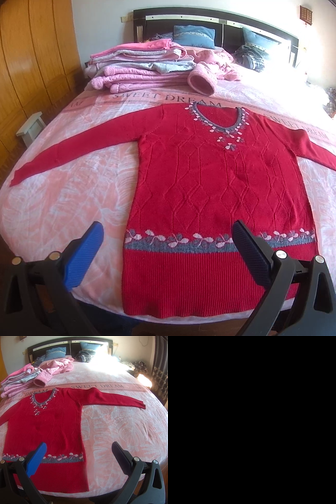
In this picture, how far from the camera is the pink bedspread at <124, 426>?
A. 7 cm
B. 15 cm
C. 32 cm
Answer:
C.
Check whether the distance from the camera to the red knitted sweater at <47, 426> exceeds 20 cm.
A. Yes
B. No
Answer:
A.
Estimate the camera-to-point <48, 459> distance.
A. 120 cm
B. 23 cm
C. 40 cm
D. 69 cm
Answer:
B.
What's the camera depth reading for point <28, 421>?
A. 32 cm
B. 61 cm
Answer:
A.
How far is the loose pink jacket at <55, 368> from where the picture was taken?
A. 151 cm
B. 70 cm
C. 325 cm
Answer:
B.
